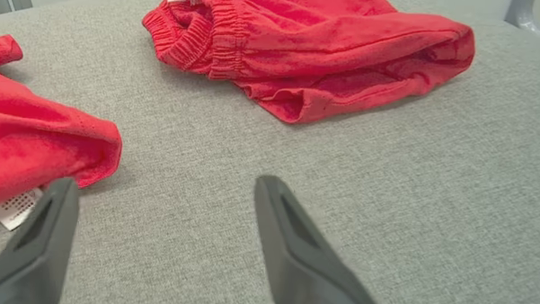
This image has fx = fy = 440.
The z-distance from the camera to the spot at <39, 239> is seventy-nine millimetres.
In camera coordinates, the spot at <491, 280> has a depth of two hundred nineteen millimetres.
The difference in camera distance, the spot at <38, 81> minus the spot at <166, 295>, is one hundred one millimetres.
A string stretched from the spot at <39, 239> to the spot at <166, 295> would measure one hundred twenty millimetres.
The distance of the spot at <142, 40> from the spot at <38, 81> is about ninety-one millimetres.
